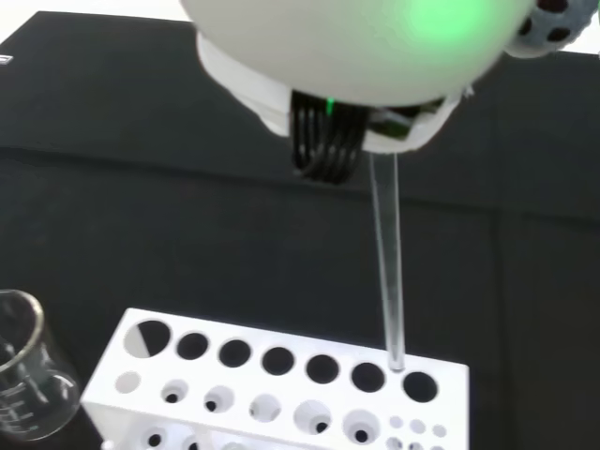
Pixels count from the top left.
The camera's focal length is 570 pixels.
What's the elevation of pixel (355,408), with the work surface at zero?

7.7 cm

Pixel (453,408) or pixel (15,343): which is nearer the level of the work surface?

Pixel (15,343)

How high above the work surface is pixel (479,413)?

0.0 cm

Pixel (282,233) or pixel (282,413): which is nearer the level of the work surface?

Pixel (282,233)

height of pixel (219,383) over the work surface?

8.4 cm

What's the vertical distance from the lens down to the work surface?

40.9 cm

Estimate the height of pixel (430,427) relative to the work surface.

7.5 cm

